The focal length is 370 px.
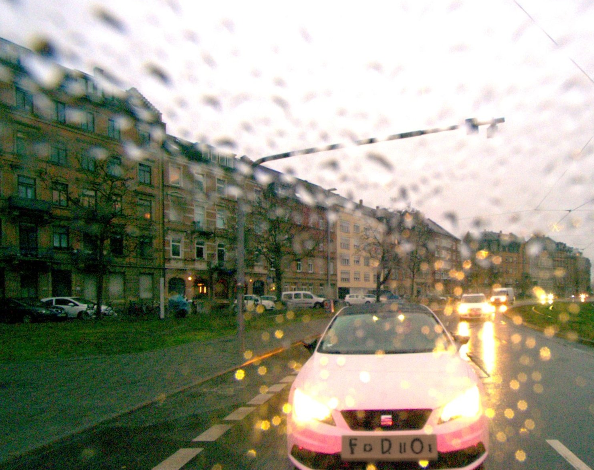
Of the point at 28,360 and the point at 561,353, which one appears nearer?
the point at 561,353

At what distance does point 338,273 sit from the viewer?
58099mm

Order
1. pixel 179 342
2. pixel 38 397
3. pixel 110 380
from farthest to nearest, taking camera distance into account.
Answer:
pixel 179 342 > pixel 110 380 > pixel 38 397

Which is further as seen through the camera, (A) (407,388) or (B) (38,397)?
(B) (38,397)

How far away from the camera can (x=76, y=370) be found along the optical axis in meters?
8.73

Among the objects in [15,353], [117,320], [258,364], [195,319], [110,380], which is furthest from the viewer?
[195,319]

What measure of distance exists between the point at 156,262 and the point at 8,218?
1068 centimetres

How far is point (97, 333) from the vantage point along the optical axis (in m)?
16.8

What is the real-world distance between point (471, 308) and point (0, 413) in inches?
794

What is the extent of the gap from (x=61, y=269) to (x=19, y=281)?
107 inches

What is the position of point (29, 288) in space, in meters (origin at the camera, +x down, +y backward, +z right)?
(4.47, -32.80, -19.80)

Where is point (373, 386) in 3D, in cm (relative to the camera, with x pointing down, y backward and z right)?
(131, -299, 67)

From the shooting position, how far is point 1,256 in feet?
105

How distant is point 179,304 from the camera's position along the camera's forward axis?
23.8 m

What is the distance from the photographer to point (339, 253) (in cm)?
5899

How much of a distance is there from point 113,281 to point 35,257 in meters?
5.90

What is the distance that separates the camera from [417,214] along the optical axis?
133ft

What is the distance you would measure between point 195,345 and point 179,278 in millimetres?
31249

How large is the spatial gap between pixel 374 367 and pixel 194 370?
6.46 meters

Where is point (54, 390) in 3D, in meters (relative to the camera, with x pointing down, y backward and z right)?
(2.81, -7.18, -4.18)

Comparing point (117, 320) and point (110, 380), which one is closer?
point (110, 380)

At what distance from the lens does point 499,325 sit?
15799 millimetres

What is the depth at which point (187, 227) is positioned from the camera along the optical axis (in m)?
42.1
